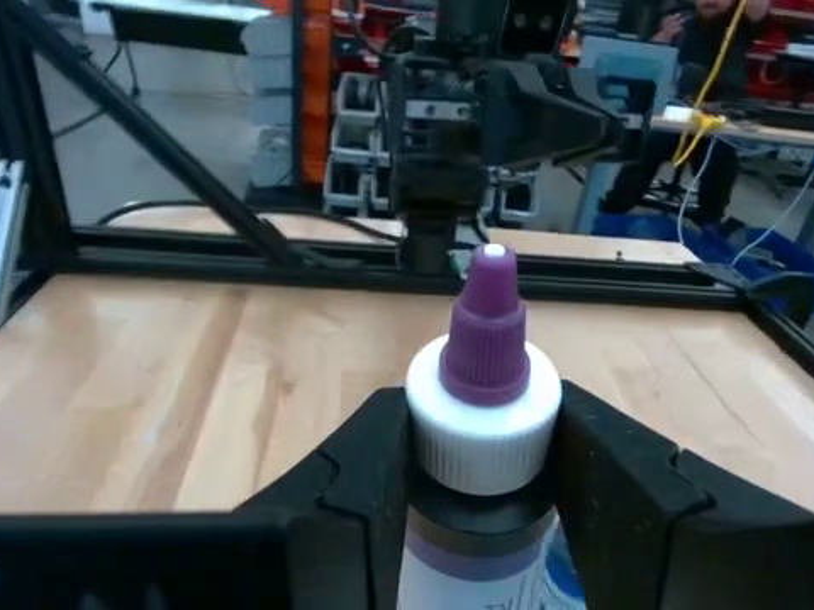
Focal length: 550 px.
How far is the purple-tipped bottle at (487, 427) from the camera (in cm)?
9.2
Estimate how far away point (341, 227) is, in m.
0.672
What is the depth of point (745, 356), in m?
0.534
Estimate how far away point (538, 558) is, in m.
0.102
